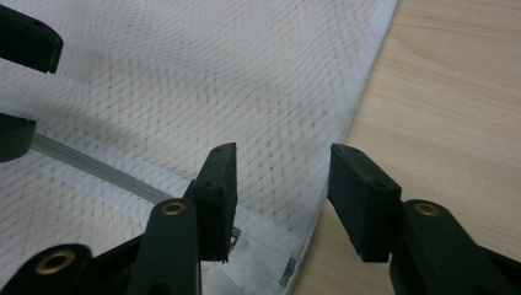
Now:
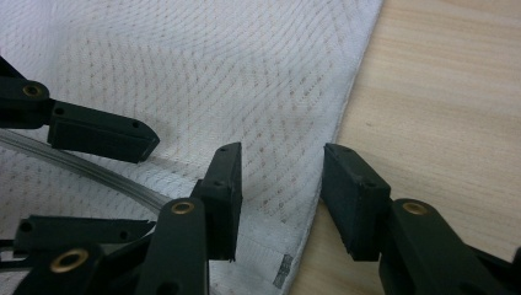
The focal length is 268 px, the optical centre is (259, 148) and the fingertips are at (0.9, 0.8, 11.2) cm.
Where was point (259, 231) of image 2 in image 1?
[270, 238]
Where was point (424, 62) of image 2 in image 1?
[408, 105]
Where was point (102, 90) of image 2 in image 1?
[128, 104]
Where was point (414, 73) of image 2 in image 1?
[401, 113]
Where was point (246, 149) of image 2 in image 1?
[258, 166]
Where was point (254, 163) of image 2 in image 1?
[265, 180]
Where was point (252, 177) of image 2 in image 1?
[263, 191]
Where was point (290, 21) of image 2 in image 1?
[300, 60]
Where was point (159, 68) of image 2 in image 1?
[182, 89]
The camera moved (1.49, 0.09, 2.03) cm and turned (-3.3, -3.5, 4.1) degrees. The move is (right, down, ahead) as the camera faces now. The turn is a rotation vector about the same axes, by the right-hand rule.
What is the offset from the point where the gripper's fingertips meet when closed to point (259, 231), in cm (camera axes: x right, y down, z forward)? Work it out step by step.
Same point in image 1: (270, 238)
Lens distortion: small
Without the rotation = (270, 238) rotated by (3.3, 3.5, -4.1) degrees = (292, 220)
Parallax in x = 292 - 259 = 33 px
Pixels from centre = 292 - 259 = 33 px
Depth = (focal length * move right - pixels from centre * move ahead) / parallax = (268 * 1.49 - 33 * 2.03) / 33 = (399.32 - 66.99) / 33 = 332.33 / 33 = 10.1 cm
Right of the camera = (x - centre x) * depth / focal length = (259 - 259) * 10.1 / 268 = 0.0 cm
Down from the camera = (y - centre y) * depth / focal length = (231 - 148) * 10.1 / 268 = 3.1 cm
From the fingertips = (right, down, depth) - fingertips = (0.0, 3.1, 10.1) - (0.9, 0.8, 11.2) = (-0.9, 2.3, -1.1) cm
Between the fingers? no
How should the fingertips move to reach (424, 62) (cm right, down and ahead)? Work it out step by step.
Same point in image 1: (408, 105)
Lens distortion: small, but the parallax is too slight for a reliable depth
Estimated depth ~ 12.0 cm
Right of the camera = (x - centre x) * depth / focal length = (424 - 259) * 12.0 / 268 = 7.4 cm
Down from the camera = (y - centre y) * depth / focal length = (62 - 148) * 12.0 / 268 = -3.9 cm
From the fingertips = (right, down, depth) - fingertips = (7.4, -3.9, 12.0) - (0.9, 0.8, 11.2) = (6.5, -4.7, 0.8) cm
Between the fingers? no
